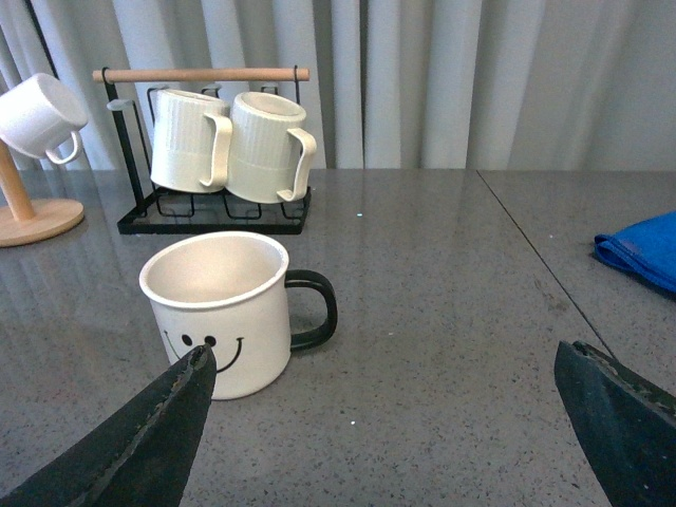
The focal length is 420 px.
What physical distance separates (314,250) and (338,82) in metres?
0.327

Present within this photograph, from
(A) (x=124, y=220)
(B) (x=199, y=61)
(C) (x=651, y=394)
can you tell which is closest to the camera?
(C) (x=651, y=394)

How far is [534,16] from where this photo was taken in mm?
612

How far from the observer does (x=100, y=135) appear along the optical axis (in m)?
0.703

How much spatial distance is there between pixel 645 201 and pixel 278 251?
0.571 m

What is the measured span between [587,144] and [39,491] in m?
0.861

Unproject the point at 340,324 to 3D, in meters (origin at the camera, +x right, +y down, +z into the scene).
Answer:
(0.002, 0.057, 0.362)

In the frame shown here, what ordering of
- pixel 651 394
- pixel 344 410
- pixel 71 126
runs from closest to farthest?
pixel 651 394, pixel 344 410, pixel 71 126

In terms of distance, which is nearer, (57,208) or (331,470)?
(331,470)

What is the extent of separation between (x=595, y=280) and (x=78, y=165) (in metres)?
0.802

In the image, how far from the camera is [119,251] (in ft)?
1.560

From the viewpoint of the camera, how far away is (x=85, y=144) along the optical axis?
2.333 ft

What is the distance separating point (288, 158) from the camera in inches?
17.82

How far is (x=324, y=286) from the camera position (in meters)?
0.300

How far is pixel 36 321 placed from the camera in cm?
36.4

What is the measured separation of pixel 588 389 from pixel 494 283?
1.128 ft

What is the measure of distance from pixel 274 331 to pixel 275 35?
0.527 metres

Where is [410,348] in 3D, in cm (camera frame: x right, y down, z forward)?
(5.7, 7.1, 33.6)

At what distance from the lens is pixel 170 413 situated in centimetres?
7.8

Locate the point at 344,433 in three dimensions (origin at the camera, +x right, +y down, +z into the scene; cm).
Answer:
(0.4, 11.2, 26.7)

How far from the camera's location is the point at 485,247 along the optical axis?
1.569 ft

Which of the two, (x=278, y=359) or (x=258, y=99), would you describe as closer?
(x=278, y=359)

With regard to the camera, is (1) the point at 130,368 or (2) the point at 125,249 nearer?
(1) the point at 130,368
